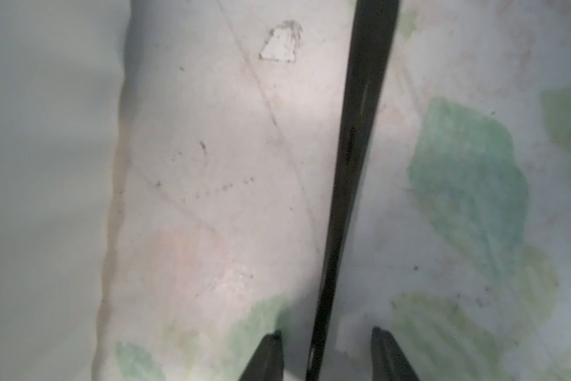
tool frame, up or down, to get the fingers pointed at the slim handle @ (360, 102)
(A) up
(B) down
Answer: A
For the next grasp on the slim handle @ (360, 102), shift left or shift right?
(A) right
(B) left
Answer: A
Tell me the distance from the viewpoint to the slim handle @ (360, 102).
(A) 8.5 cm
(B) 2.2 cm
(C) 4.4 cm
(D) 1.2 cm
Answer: A
